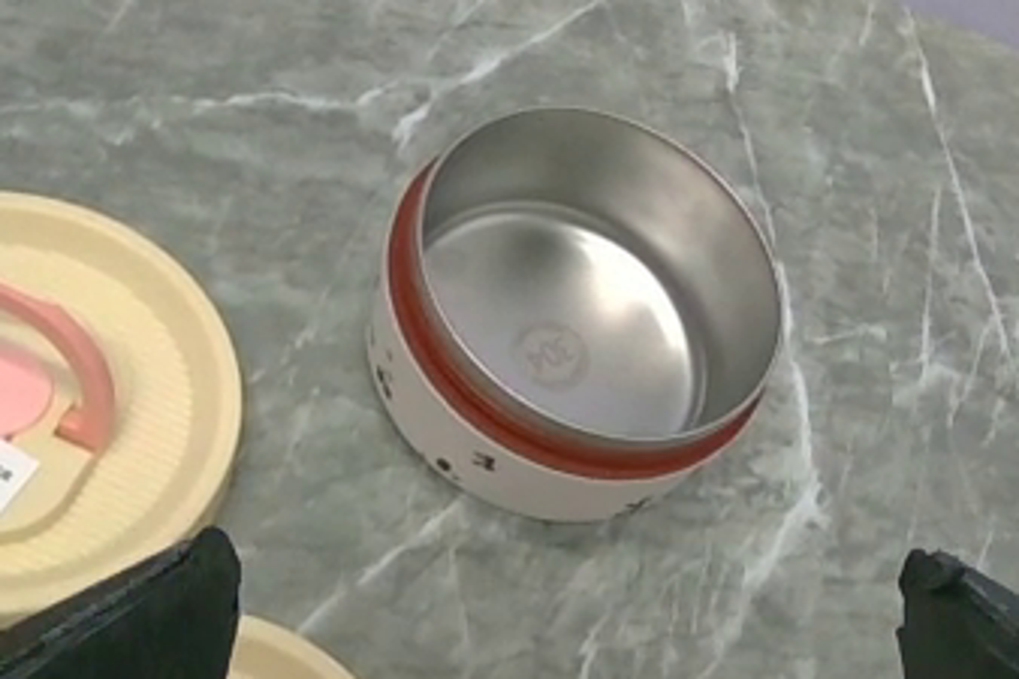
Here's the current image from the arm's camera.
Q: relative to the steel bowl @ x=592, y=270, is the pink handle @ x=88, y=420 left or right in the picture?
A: left
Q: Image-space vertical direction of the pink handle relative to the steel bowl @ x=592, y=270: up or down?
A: down
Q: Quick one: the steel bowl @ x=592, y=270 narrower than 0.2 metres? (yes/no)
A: yes
